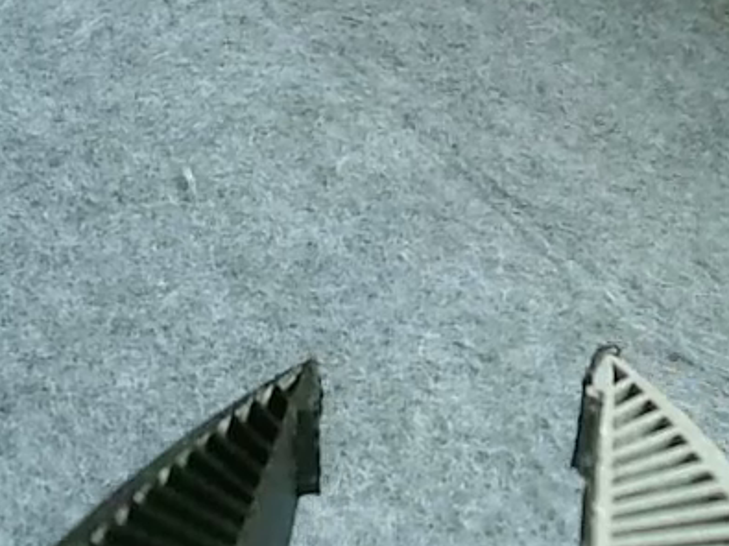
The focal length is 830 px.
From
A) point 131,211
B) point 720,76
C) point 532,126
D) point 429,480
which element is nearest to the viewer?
point 429,480

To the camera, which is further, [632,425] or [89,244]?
[89,244]

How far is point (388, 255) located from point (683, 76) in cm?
13.7

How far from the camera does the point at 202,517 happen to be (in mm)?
97

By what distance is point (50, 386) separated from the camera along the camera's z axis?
0.198m

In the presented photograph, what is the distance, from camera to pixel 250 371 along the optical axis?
0.208 meters

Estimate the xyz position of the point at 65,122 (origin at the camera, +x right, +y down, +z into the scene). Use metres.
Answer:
(-0.085, -0.043, 0.238)

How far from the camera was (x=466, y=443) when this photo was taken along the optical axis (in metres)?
0.207

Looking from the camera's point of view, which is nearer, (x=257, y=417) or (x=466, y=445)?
(x=257, y=417)

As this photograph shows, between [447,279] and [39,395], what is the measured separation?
108 mm

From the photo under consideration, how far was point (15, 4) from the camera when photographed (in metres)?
0.259

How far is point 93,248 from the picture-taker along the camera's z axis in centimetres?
21.9

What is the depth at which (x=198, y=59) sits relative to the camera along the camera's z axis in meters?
0.259

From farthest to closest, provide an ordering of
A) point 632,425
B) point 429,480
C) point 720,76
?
point 720,76 > point 429,480 > point 632,425

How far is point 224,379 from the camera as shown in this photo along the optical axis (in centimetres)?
20.6

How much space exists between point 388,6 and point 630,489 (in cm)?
22.3

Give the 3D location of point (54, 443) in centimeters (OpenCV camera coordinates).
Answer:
(-7.1, 3.9, 19.1)

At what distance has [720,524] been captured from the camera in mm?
92

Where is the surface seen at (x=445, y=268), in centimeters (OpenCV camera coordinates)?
(2.3, -0.1, 23.3)

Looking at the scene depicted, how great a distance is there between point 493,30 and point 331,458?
0.165m

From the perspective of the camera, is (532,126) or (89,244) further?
(532,126)

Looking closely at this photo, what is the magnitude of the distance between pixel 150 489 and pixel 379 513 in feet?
0.339

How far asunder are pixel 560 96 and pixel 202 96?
117mm
